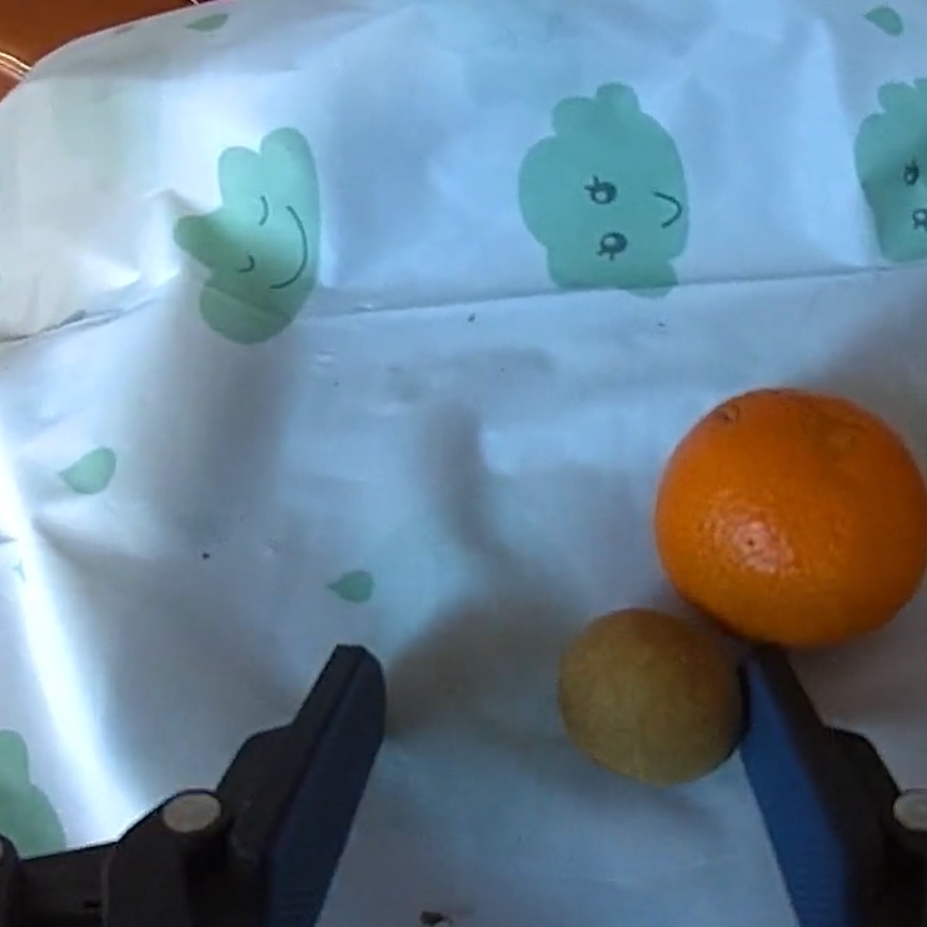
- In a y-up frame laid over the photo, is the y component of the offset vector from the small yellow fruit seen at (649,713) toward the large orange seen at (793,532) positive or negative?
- positive
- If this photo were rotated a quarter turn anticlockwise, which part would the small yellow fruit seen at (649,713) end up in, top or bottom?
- top
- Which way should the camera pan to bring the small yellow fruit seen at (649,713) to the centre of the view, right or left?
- right
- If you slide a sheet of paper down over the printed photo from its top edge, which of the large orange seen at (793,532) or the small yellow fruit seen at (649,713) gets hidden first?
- the large orange
